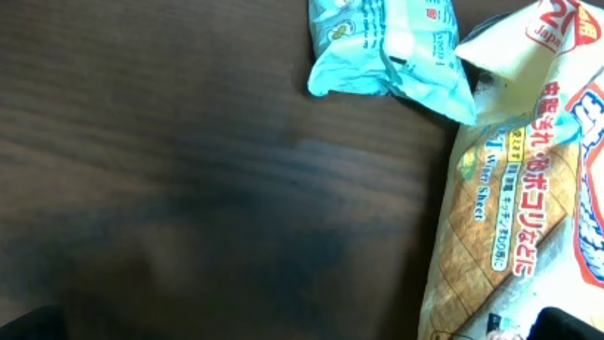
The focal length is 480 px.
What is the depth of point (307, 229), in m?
0.202
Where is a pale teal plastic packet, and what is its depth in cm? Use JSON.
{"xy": [384, 25], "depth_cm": 21.9}
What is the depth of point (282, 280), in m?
0.192
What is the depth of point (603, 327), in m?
0.160
